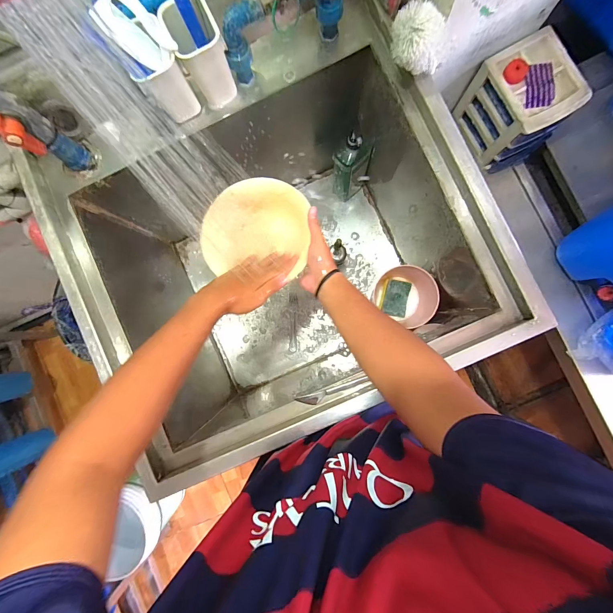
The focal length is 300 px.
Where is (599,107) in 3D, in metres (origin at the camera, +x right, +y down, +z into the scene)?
(0.663, -0.451, 0.672)

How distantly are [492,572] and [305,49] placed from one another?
74.0 centimetres

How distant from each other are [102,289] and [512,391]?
4.824ft

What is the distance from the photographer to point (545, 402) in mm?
1227

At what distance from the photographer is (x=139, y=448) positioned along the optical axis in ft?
0.993

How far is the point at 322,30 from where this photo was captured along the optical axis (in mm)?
508

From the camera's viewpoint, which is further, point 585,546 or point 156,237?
point 156,237

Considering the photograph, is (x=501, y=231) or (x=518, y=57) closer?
(x=501, y=231)

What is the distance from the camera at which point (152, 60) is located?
0.417 m

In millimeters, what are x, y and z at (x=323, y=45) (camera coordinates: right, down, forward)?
(30, -461, 524)

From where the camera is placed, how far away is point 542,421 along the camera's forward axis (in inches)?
48.64

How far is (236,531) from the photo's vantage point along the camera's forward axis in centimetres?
27.9

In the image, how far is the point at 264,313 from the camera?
35.04 inches

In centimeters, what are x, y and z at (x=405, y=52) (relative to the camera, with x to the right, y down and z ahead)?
(14.2, -36.4, 42.6)

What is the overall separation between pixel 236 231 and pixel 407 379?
0.395 m

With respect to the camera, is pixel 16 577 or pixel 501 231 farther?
pixel 501 231

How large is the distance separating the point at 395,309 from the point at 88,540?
70.7 cm

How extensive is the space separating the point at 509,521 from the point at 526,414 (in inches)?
53.20

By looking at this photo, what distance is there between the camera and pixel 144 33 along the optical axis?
0.404m

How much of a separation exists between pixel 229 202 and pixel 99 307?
299mm

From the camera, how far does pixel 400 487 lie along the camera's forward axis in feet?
0.986

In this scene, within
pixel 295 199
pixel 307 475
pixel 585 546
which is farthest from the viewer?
pixel 295 199

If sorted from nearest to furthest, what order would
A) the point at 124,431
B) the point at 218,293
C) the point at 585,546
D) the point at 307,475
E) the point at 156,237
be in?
the point at 585,546 → the point at 124,431 → the point at 307,475 → the point at 218,293 → the point at 156,237
